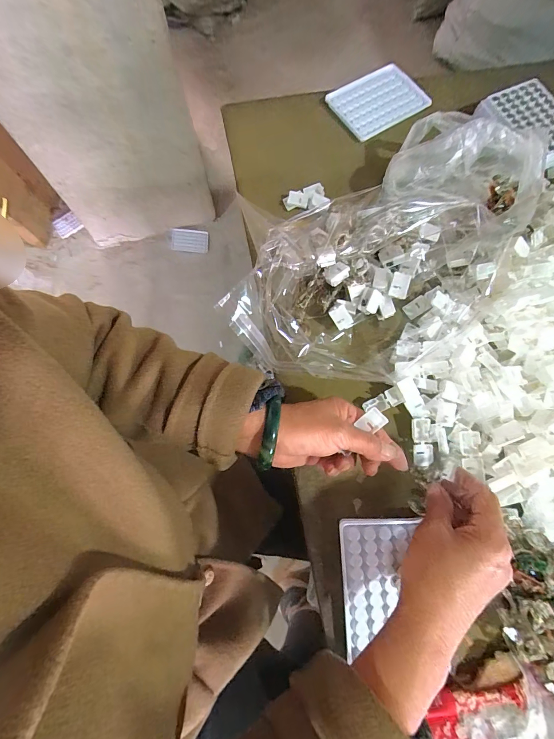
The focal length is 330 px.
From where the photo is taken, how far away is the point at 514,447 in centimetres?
33.3

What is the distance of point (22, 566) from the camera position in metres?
0.154

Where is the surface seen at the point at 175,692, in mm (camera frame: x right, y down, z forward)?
(-72, 230, 237)

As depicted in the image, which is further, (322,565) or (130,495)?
(322,565)

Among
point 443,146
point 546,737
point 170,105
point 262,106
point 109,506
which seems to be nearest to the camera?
point 109,506

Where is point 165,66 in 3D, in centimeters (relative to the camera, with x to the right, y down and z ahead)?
(-23.8, -64.6, 70.8)

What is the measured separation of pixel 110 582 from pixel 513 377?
1.234 ft

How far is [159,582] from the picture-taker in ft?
0.715

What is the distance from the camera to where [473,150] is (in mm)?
368

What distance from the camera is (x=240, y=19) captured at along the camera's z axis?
4.285 feet

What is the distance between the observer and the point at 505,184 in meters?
0.396

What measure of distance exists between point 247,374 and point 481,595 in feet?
0.797

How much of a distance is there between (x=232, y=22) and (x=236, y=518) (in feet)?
5.904

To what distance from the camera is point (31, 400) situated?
0.576 ft

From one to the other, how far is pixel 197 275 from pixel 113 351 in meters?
0.932

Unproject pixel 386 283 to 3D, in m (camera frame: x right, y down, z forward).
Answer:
(0.124, -0.097, 0.375)

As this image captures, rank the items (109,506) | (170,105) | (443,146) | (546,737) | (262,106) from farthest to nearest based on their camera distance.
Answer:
(170,105) → (262,106) → (443,146) → (546,737) → (109,506)

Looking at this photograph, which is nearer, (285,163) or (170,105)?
(285,163)

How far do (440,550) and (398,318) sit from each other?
9.88 inches

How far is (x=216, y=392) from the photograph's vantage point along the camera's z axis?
0.928ft

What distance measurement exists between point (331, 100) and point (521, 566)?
61.7cm

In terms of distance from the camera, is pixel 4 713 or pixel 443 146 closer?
pixel 4 713

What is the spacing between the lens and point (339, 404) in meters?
0.318
